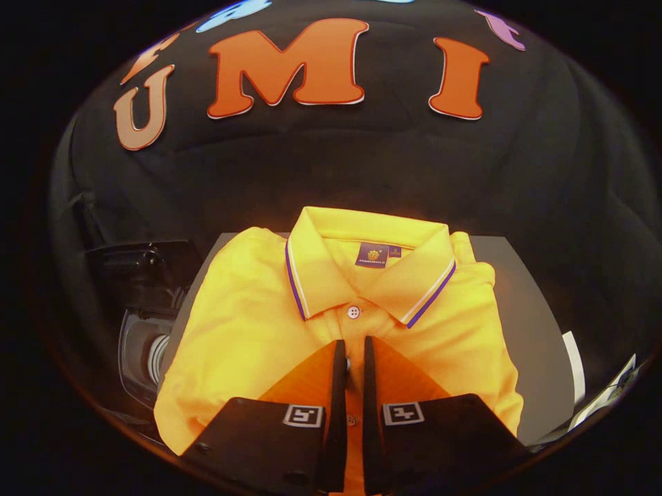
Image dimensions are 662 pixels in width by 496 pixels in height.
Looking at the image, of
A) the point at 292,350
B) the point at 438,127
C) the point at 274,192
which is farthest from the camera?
the point at 274,192

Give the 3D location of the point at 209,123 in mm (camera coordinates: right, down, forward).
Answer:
(-332, -376, 443)

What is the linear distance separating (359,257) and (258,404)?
0.18 meters

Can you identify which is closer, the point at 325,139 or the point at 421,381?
the point at 421,381

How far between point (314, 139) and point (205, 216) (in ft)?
1.45

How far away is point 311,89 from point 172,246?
0.48m

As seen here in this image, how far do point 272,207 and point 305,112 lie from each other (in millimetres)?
321

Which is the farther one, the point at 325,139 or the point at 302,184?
the point at 302,184

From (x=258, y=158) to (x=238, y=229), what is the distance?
274 millimetres

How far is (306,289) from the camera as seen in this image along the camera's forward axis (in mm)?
182

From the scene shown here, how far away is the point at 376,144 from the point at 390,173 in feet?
0.34

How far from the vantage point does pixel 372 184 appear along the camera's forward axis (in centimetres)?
59.0

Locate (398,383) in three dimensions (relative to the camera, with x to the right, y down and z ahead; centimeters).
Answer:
(3.0, 7.4, 8.5)

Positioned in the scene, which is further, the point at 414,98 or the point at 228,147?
the point at 228,147

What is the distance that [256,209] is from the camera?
0.64 m

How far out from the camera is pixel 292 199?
623mm

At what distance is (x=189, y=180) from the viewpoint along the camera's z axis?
56.2 centimetres

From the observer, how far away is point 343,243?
0.24 m

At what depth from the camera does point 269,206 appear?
63.6 centimetres

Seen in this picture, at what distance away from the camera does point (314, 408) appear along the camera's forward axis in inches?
2.53

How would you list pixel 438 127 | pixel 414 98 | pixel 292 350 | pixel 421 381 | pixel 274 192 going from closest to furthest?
1. pixel 421 381
2. pixel 292 350
3. pixel 414 98
4. pixel 438 127
5. pixel 274 192

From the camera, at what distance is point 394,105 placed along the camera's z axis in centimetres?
42.8

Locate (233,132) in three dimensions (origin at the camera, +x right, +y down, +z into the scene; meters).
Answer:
(-0.259, -0.341, 0.472)
